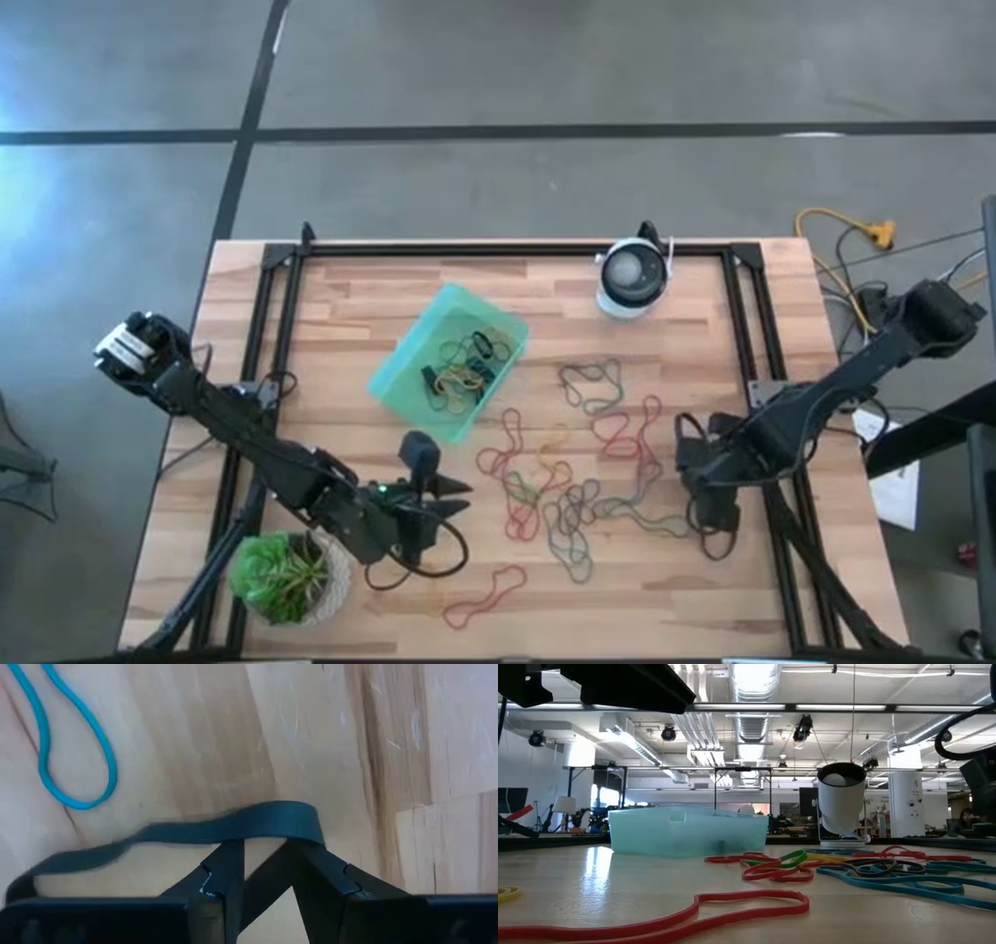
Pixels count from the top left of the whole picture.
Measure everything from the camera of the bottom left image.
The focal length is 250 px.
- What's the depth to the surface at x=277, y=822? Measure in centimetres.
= 9.7
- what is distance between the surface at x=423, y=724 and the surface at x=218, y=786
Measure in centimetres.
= 7.9
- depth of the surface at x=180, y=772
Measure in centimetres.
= 10.3
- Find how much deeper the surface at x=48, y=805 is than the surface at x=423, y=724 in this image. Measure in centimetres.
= 2.3
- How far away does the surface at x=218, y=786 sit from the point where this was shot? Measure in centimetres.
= 10.3
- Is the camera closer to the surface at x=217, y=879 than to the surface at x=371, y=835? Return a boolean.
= True
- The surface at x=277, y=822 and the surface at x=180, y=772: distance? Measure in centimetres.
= 4.4
